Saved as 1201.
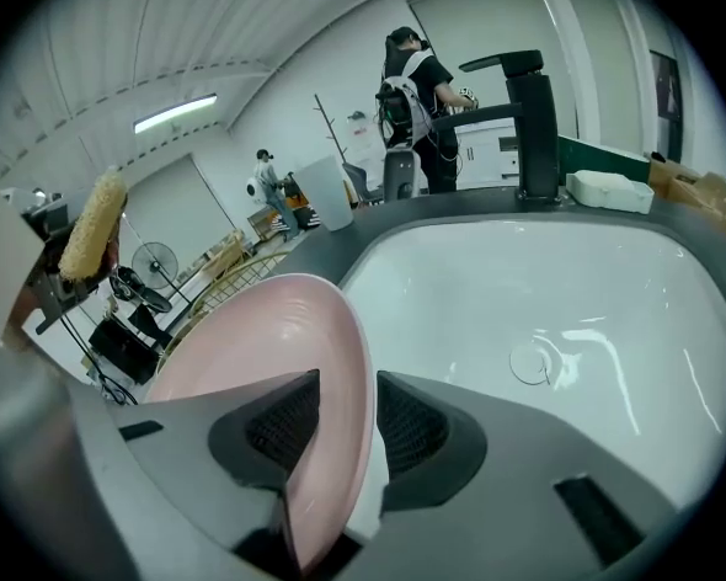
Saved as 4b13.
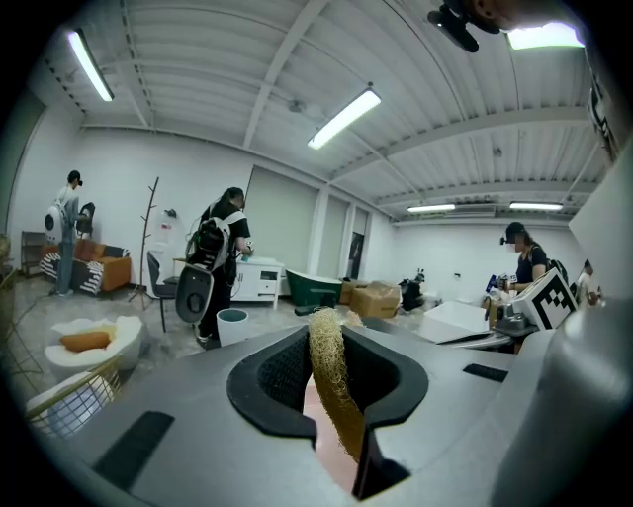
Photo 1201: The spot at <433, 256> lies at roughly 0.20 m from the camera.
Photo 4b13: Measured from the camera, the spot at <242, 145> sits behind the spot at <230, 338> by 1.84 m.
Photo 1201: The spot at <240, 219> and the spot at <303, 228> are 1.76 m apart.
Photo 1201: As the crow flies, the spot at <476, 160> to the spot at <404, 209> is 1.96 m.
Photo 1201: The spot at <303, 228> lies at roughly 3.19 m from the camera.
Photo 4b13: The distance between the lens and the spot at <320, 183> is 3.36 m.
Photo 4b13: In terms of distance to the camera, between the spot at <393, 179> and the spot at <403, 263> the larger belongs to the spot at <403, 263>.
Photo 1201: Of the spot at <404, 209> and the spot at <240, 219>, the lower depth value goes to the spot at <404, 209>.
